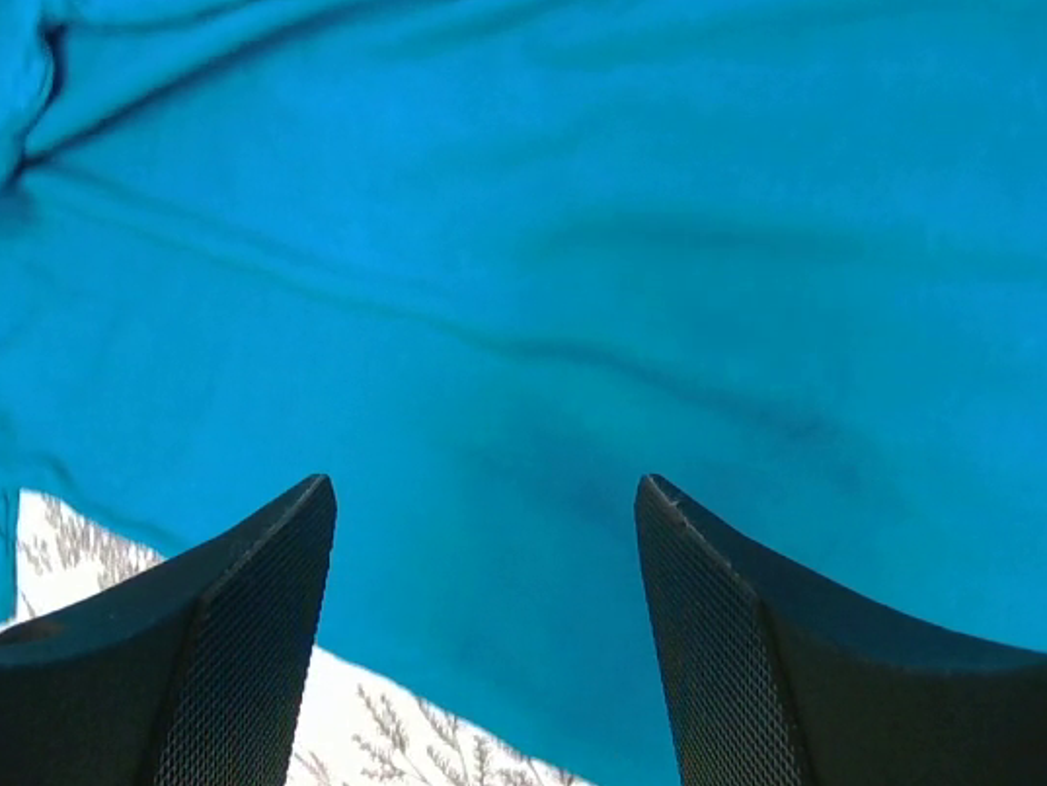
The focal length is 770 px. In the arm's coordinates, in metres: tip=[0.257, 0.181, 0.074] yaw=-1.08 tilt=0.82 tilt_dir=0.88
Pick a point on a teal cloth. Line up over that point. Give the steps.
Teal cloth: at (486, 219)
Where the gripper would land: (572, 438)
Gap right in the picture ≈ -0.024 m
Gap up in the picture ≈ 0.058 m
Picture right, in the arm's axes = (cos(yaw), sin(yaw)) = (cos(-1.08), sin(-1.08)) = (0.471, -0.882)
Picture up, in the arm's axes = (-sin(yaw), cos(yaw)) = (0.882, 0.471)
Move = gap right × picture right + gap up × picture up = -0.024 × (0.471, -0.882) + 0.058 × (0.882, 0.471) = (0.040, 0.048) m
Target = tip + move = (0.257, 0.181) + (0.040, 0.048) = (0.297, 0.229) m
Length of the move = √(0.040² + 0.048²) = 0.062 m
Lined up to begin with (within 0.02 m)? 0.062 ≥ 0.02, so no
